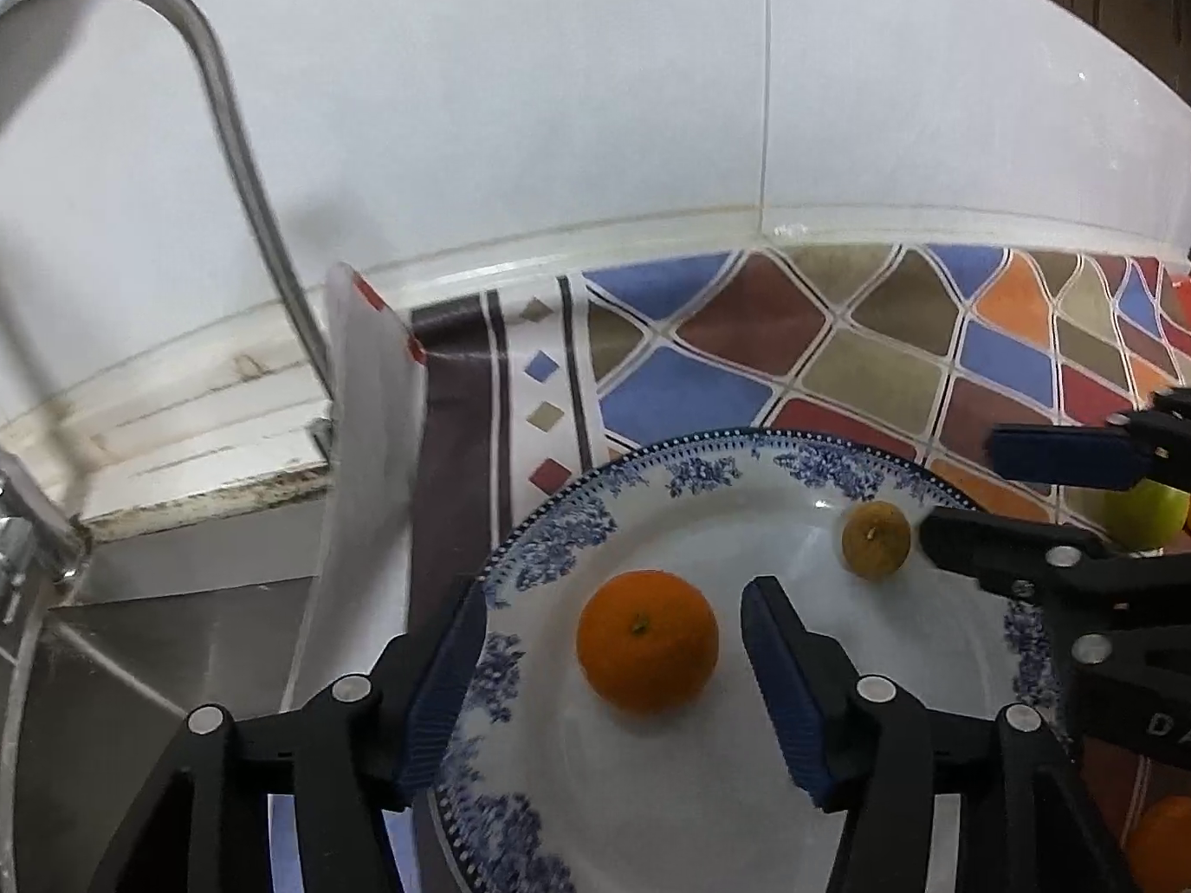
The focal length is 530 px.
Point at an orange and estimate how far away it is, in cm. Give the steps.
Position in the image: (648, 640)
Edges: (576, 653), (718, 632)
Size in the image = sqrt((718 - 576)**2 + (653 - 632)**2) = 144 px
Real size ~ 4.0 cm
Distance from the camera = focal length * real size / size in the image = 530 * 4.0 / 144 = 14.7 cm
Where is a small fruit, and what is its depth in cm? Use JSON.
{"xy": [877, 540], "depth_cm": 16.3}
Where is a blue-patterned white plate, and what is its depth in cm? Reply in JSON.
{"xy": [707, 885], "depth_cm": 11.0}
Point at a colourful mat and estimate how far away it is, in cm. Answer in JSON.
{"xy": [880, 374], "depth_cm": 25.9}
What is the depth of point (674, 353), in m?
0.277
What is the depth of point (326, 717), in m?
0.066
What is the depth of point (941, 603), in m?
0.162
